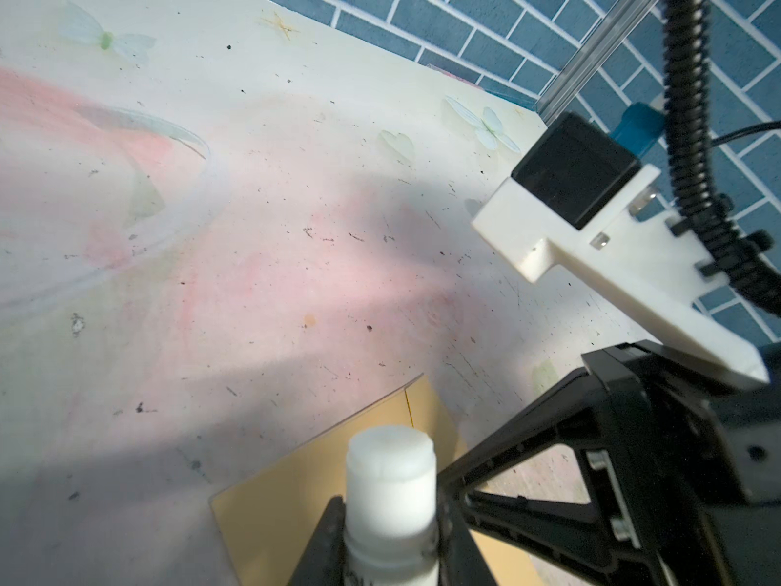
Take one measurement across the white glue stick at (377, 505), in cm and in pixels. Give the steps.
Physical span ≈ 2.2 cm
Edges: (345, 505), (436, 505)
Apparent span = 436 − 345 = 91 px
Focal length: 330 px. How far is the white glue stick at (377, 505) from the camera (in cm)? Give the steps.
Depth = focal length × physical span ÷ apparent span = 330 × 2.2 ÷ 91 = 8.0 cm
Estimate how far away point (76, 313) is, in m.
0.119
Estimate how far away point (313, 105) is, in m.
0.252
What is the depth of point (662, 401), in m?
0.104
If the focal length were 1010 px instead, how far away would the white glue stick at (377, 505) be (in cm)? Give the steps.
Depth = focal length × physical span ÷ apparent span = 1010 × 2.2 ÷ 91 = 24.4 cm
